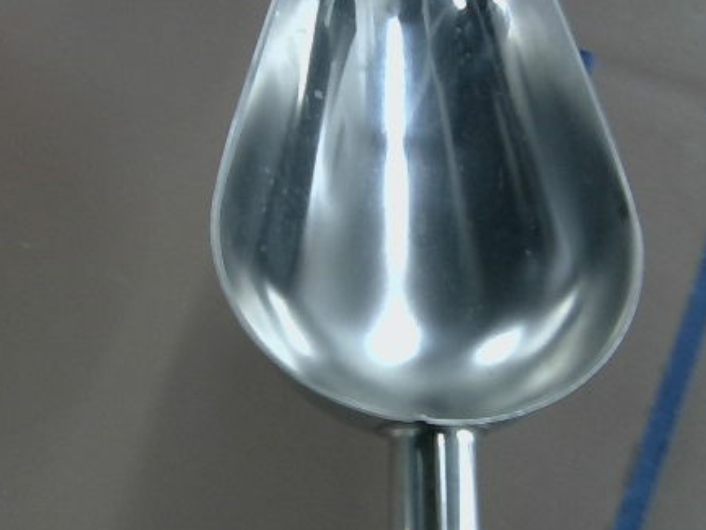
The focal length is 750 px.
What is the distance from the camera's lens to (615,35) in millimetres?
327

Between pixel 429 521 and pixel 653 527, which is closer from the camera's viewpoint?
pixel 429 521

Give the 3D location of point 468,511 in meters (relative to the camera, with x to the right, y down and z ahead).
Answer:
(0.021, 0.045, 0.136)

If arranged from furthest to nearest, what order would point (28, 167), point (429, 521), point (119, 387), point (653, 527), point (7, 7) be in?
1. point (7, 7)
2. point (28, 167)
3. point (119, 387)
4. point (653, 527)
5. point (429, 521)

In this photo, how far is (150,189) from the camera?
0.333 metres

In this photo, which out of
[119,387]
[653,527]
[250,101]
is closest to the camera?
[250,101]

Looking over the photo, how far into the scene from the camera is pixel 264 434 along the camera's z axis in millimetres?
301

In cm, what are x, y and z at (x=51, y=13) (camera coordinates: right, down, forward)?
(-14.2, -11.8, 36.2)

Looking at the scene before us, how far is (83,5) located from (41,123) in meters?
0.061

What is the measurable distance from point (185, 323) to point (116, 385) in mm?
38

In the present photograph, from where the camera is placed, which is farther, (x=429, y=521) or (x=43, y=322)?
(x=43, y=322)

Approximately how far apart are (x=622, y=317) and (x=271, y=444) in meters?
0.181

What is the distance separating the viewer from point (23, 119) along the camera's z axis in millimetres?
349

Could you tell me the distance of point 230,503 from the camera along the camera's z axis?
11.64 inches

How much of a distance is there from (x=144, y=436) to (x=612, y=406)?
186mm

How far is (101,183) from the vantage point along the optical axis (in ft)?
1.105

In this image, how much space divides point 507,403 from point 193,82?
24.8 centimetres

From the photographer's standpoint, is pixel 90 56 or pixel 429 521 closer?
pixel 429 521

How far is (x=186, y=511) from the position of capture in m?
0.297

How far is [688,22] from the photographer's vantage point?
12.77 inches

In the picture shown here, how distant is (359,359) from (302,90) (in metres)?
0.066

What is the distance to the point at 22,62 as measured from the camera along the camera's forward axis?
0.357 metres

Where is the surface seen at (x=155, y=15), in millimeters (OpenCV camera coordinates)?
(-91, -115, 355)
